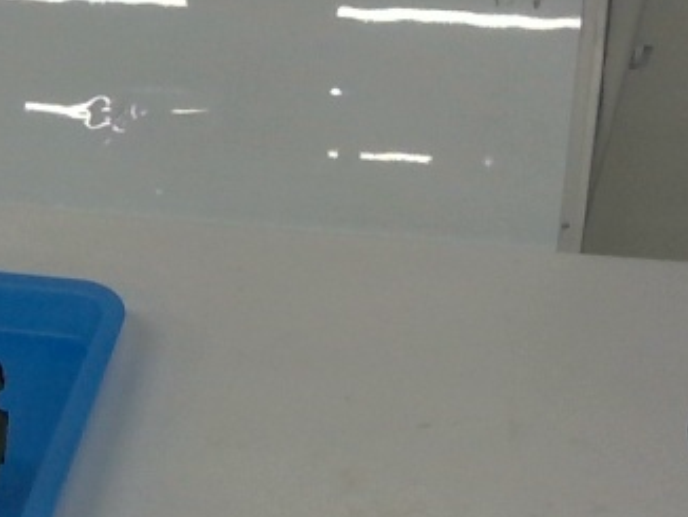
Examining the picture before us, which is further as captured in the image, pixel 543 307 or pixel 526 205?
pixel 526 205

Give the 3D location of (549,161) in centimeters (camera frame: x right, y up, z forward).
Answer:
(17.0, 8.2, 72.1)

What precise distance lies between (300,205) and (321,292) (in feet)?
0.364

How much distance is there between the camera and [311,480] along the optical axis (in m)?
0.463

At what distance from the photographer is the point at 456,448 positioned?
497mm

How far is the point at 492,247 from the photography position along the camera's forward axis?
681 millimetres

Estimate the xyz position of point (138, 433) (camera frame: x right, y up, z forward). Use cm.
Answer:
(-11.6, -9.8, 47.3)

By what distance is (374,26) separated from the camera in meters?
0.671

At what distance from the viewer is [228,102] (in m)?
0.672

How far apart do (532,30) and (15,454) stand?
50.8 cm

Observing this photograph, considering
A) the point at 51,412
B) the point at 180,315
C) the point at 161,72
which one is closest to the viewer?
the point at 51,412

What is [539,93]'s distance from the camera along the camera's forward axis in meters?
0.708

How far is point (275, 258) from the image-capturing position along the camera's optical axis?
2.096ft

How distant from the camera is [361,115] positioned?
0.686m

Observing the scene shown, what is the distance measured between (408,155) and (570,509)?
1.061 ft

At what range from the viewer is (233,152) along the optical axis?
68.2 cm

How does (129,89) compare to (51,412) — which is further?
(129,89)

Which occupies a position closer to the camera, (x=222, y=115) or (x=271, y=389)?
(x=271, y=389)

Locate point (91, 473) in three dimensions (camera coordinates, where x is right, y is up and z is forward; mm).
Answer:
(-134, -114, 445)

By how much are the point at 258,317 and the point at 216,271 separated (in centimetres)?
6.3

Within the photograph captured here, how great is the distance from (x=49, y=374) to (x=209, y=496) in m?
0.130

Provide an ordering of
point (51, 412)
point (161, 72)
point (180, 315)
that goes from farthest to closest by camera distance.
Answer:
1. point (161, 72)
2. point (180, 315)
3. point (51, 412)

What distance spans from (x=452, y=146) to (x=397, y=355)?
217 mm
